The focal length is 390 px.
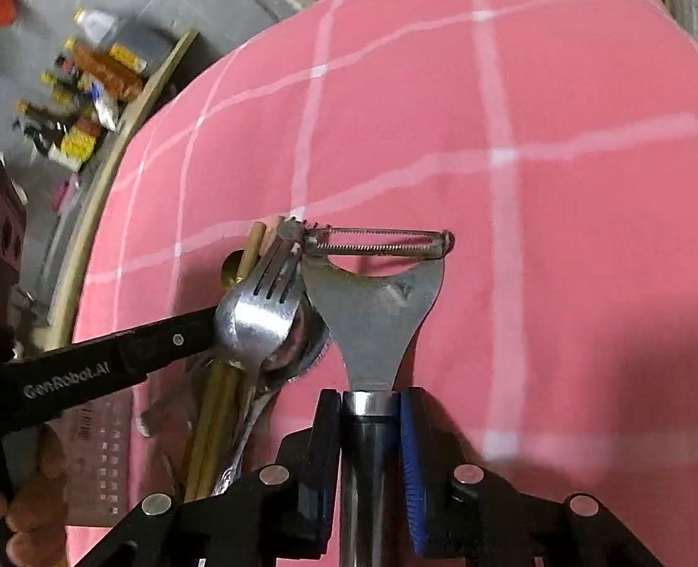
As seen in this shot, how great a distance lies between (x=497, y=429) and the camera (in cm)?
9.5

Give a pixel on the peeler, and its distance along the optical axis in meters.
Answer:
[372, 313], 0.125 meters

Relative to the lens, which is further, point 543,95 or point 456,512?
point 543,95

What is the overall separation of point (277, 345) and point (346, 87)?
0.137m

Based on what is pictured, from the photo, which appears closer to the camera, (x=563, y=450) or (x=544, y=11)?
(x=563, y=450)

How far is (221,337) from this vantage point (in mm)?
152

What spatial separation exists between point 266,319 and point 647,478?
0.134 m

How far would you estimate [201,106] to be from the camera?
0.882 ft

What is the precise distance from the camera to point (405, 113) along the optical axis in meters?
0.157

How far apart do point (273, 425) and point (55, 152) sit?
0.993 m

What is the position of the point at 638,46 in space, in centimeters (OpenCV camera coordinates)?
(11.3, -9.7, 10.0)

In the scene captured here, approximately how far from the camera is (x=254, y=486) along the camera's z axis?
0.067 m

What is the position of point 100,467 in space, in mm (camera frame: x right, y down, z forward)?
(-167, 119, 196)

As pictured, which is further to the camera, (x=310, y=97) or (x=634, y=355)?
(x=310, y=97)

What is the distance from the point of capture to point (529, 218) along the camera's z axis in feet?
0.362

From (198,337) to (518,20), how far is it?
202 mm

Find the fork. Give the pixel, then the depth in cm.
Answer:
[268,287], 14.4 cm

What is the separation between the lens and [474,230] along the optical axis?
0.121 meters

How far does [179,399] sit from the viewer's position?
0.599 feet
